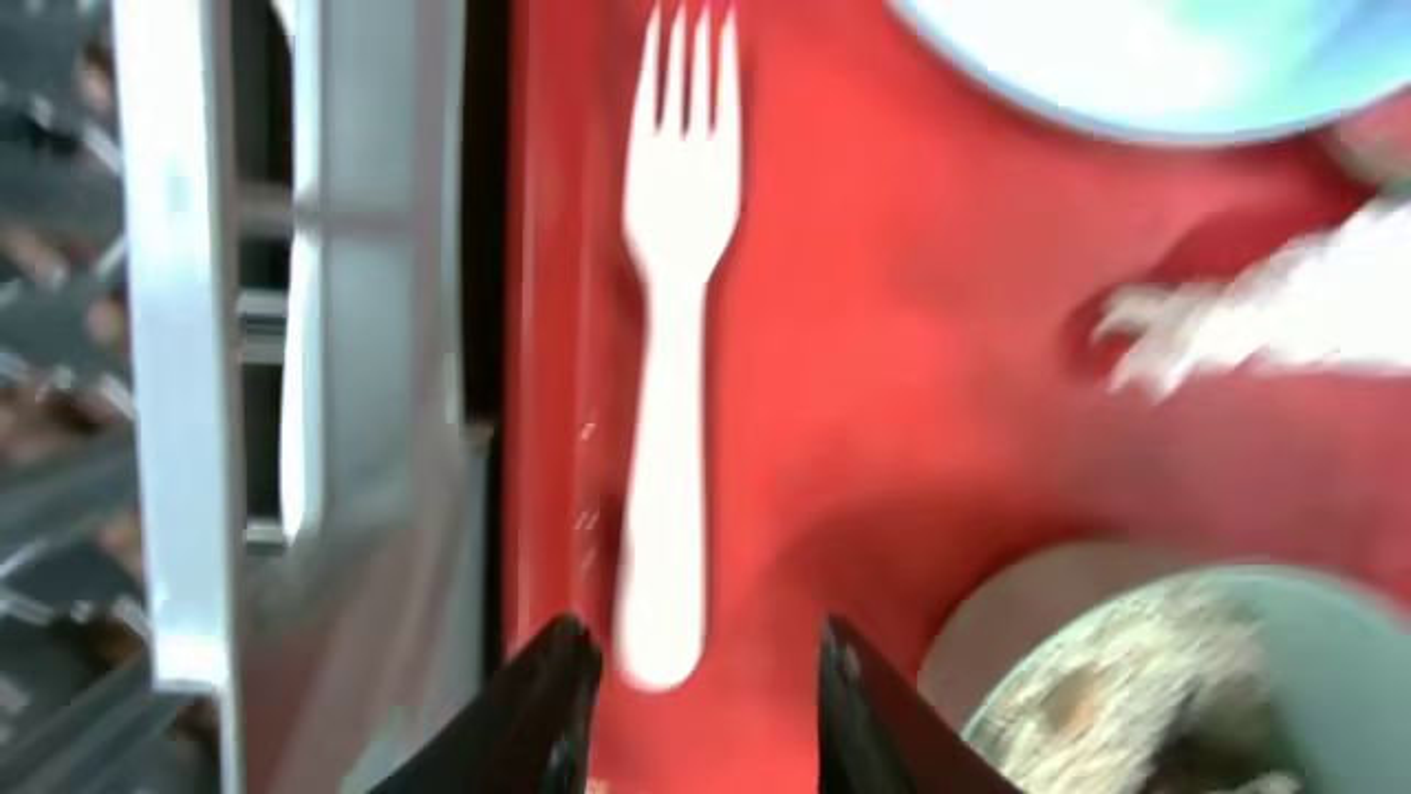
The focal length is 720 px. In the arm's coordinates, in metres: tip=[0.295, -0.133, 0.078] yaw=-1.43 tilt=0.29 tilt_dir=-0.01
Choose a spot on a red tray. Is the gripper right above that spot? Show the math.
Red tray: at (929, 448)
Spot straight below the gripper: (690, 479)
Gap right in the image ≈ 0.061 m
Gap up in the image ≈ 0.005 m
Image right, in the arm's axes = (cos(yaw), sin(yaw)) = (cos(-1.43), sin(-1.43)) = (0.140, -0.990)
Image up, in the arm's axes = (-sin(yaw), cos(yaw)) = (0.990, 0.140)
Move = gap right × image right + gap up × image up = 0.061 × (0.140, -0.990) + 0.005 × (0.990, 0.140) = (0.013, -0.060) m
New position = tip + move = (0.295, -0.133) + (0.013, -0.060) = (0.308, -0.193) m
Length of the move = √(0.013² + (-0.060)²) = 0.061 m
Lined up (within 0.02 m)? 0.061 ≥ 0.02, so no
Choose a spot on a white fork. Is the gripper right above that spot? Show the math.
White fork: at (684, 155)
Spot straight below the gripper: (690, 479)
Gap right in the image ≈ -0.001 m
Gap up in the image ≈ 0.077 m
Image right, in the arm's axes = (cos(yaw), sin(yaw)) = (cos(-1.43), sin(-1.43)) = (0.140, -0.990)
Image up, in the arm's axes = (-sin(yaw), cos(yaw)) = (0.990, 0.140)
Move = gap right × image right + gap up × image up = -0.001 × (0.140, -0.990) + 0.077 × (0.990, 0.140) = (0.076, 0.012) m
New position = tip + move = (0.295, -0.133) + (0.076, 0.012) = (0.371, -0.121) m
Length of the move = √(0.076² + 0.012²) = 0.077 m
Lined up (within 0.02 m)? 0.077 ≥ 0.02, so no
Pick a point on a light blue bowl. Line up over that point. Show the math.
Light blue bowl: at (1187, 73)
Spot straight below the gripper: (690, 479)
Gap right in the image ≈ 0.116 m
Gap up in the image ≈ 0.097 m
Image right, in the arm's axes = (cos(yaw), sin(yaw)) = (cos(-1.43), sin(-1.43)) = (0.140, -0.990)
Image up, in the arm's axes = (-sin(yaw), cos(yaw)) = (0.990, 0.140)
Move = gap right × image right + gap up × image up = 0.116 × (0.140, -0.990) + 0.097 × (0.990, 0.140) = (0.112, -0.101) m
New position = tip + move = (0.295, -0.133) + (0.112, -0.101) = (0.407, -0.234) m
Length of the move = √(0.112² + (-0.101)²) = 0.151 m
Already lined up (within 0.02 m)? 0.151 ≥ 0.02, so no
